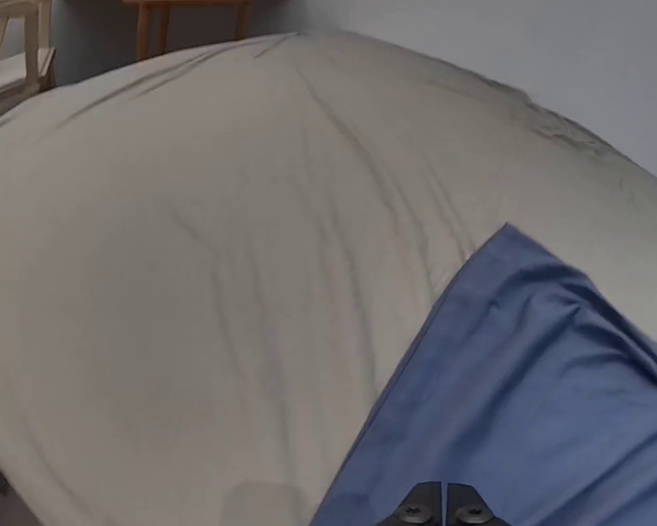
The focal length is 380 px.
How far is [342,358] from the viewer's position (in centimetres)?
28.2

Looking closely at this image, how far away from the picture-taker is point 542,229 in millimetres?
481

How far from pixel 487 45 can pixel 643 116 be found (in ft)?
2.027

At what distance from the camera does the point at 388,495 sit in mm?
206

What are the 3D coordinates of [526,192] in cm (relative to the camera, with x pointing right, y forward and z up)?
(31.5, 56.6, 12.5)

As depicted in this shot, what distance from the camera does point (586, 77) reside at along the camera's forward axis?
103.6 cm

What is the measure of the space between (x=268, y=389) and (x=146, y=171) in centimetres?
31.8

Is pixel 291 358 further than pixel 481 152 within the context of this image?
No

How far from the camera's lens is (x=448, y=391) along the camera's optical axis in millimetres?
267

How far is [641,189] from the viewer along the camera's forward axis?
809 millimetres

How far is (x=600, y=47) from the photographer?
95.7 cm

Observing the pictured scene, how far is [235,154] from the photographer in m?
0.483

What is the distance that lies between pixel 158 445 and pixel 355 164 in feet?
1.333

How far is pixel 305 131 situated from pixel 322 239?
0.254 meters

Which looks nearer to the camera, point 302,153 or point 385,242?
point 385,242

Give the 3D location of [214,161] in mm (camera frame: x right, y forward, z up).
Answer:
(-145, 466, 125)

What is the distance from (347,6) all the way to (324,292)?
4.877ft

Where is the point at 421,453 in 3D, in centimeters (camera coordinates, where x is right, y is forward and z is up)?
(5.6, 22.8, -12.6)

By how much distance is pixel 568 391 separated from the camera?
0.895ft

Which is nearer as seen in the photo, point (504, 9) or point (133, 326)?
point (133, 326)

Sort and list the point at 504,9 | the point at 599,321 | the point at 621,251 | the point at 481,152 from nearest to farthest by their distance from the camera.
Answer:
the point at 599,321
the point at 621,251
the point at 481,152
the point at 504,9

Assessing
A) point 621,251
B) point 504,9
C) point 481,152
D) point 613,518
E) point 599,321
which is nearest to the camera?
point 613,518

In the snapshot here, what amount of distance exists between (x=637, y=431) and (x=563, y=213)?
0.399 meters
